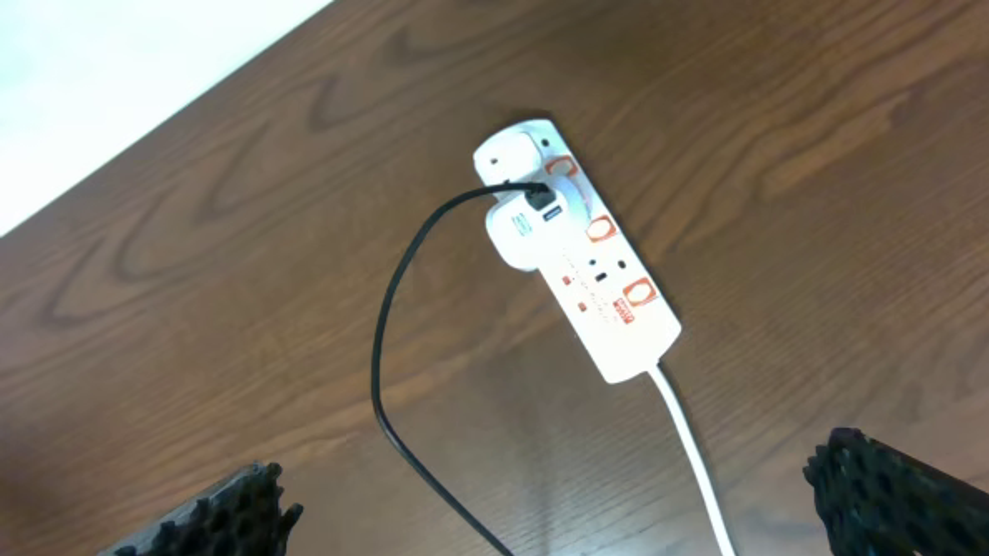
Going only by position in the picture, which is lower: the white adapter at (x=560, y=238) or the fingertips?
In the picture, the fingertips appear lower than the white adapter at (x=560, y=238).
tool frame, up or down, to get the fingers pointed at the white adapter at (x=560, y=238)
Move down.
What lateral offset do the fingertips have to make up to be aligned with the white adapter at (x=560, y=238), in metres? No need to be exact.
Estimate: 0.02 m right.
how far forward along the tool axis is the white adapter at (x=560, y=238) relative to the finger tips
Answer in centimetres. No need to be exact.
That'd be 28 cm.
